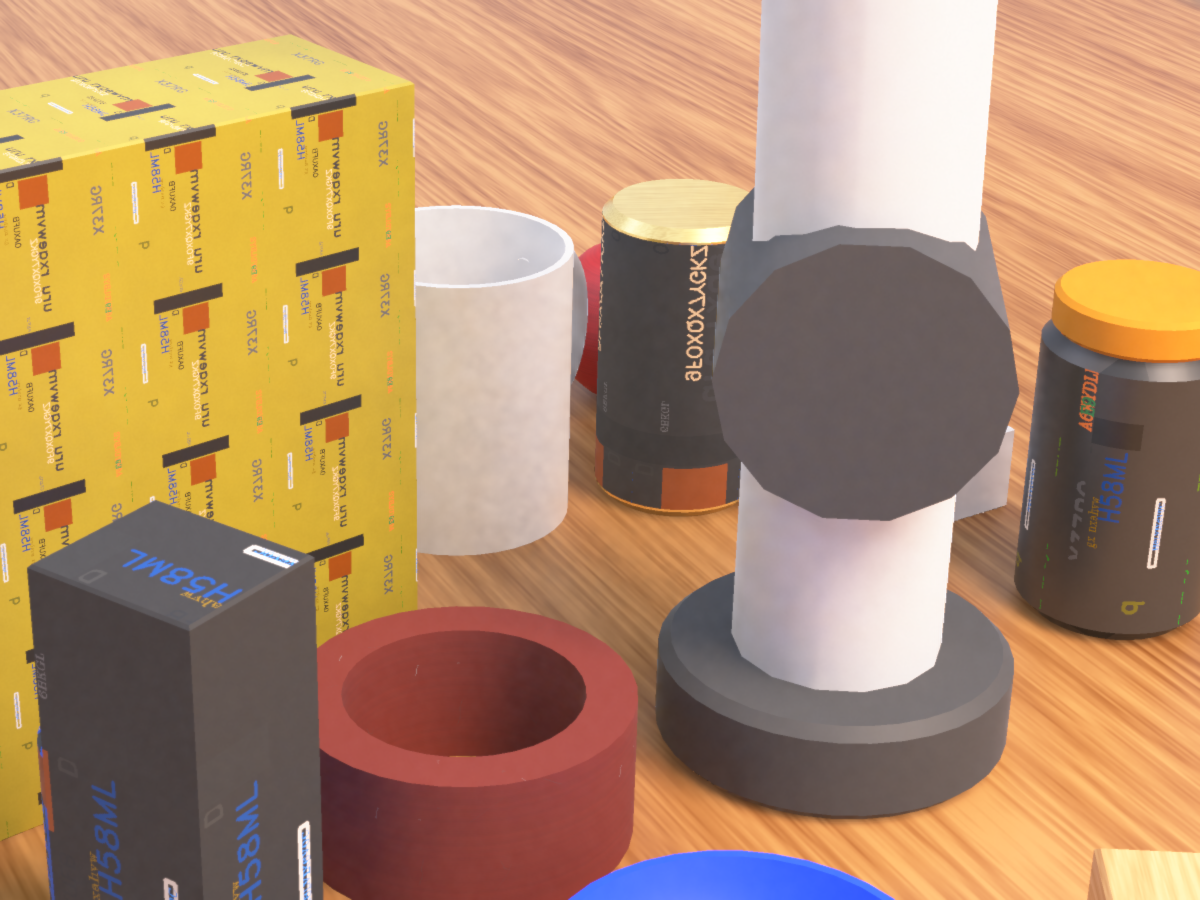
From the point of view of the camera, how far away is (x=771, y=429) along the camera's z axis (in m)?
0.735

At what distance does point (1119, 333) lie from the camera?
2.769ft

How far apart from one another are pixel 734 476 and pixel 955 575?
0.098m

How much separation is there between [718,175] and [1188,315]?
1.765ft

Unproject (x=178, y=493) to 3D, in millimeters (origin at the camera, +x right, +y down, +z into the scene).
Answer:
(-131, 14, 760)

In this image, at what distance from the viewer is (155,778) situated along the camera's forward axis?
0.533 metres

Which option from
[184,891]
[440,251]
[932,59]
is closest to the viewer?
[184,891]

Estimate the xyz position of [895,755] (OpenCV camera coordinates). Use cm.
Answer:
(9.3, 9.7, 77.2)

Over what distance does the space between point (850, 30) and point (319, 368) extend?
204 millimetres

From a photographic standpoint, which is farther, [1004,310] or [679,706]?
[679,706]

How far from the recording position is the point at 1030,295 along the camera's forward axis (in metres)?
1.205

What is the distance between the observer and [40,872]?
747 mm

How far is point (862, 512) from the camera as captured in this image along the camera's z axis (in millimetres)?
745

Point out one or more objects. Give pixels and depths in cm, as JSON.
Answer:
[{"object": "jar", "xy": [1115, 454], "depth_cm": 85.9}]

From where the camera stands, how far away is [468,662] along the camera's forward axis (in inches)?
31.40

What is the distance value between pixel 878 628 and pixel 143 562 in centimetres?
31.2

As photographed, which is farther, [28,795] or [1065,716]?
[1065,716]

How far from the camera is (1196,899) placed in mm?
634
